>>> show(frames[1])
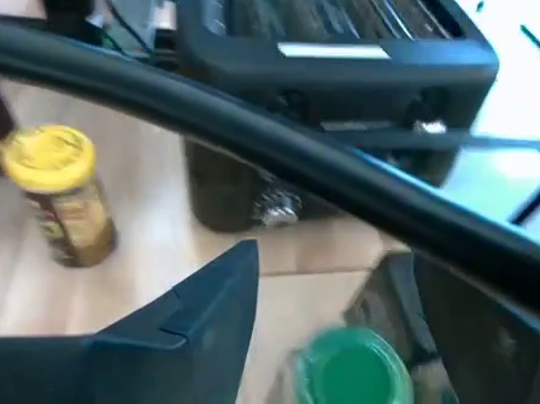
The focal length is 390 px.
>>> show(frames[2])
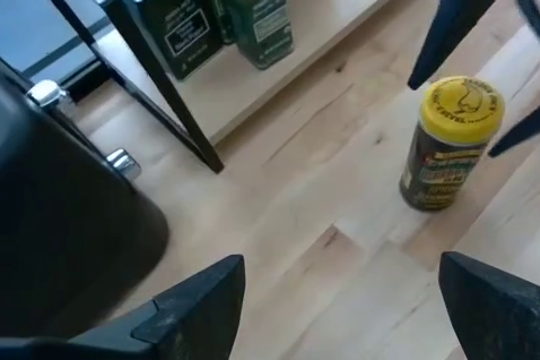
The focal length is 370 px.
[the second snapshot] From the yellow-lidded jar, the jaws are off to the left as seen in the photo.
